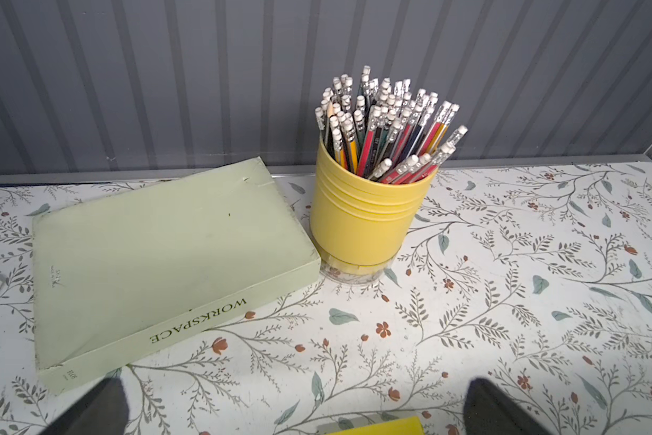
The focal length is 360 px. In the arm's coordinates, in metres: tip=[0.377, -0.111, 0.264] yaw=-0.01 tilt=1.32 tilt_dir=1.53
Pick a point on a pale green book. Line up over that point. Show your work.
Pale green book: pixel (171, 250)
Going straight down, the gripper lands: below the picture
Offset right in the picture ~ -0.108 m
Offset up in the picture ~ 0.208 m
Picture right, in the arm's axes = (cos(yaw), sin(yaw)) = (cos(-0.01), sin(-0.01)) = (1.000, -0.010)
Picture up, in the arm's axes = (-sin(yaw), cos(yaw)) = (0.010, 1.000)
Move = offset right * picture right + offset up * picture up = -0.108 * (1.000, -0.010) + 0.208 * (0.010, 1.000) = (-0.106, 0.209) m
Target = tip + move = (0.377, -0.111) + (-0.106, 0.209) = (0.271, 0.098) m
Distance to move = sqrt((-0.106)**2 + 0.209**2) = 0.234 m
Lined up to begin with (within 0.02 m)? 0.234 >= 0.02, so no
